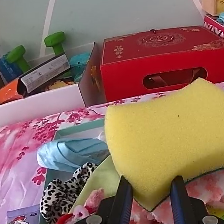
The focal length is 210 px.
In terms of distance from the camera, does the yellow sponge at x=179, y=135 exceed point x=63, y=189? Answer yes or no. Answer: no
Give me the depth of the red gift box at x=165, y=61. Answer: 447 millimeters
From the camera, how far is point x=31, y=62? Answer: 717 millimeters
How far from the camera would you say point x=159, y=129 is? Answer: 128 millimeters
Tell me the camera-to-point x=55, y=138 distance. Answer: 311 millimeters
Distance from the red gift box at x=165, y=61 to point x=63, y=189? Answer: 355 millimeters
